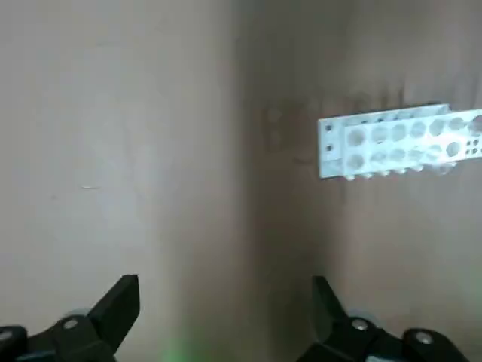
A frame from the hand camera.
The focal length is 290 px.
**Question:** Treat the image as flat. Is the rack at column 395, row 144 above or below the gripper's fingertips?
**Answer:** above

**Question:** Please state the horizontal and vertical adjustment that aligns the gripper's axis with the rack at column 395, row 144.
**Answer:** right: 214 millimeters; up: 75 millimeters

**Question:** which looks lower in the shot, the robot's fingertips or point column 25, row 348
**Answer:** point column 25, row 348

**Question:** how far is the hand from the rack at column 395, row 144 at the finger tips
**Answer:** 342 millimeters

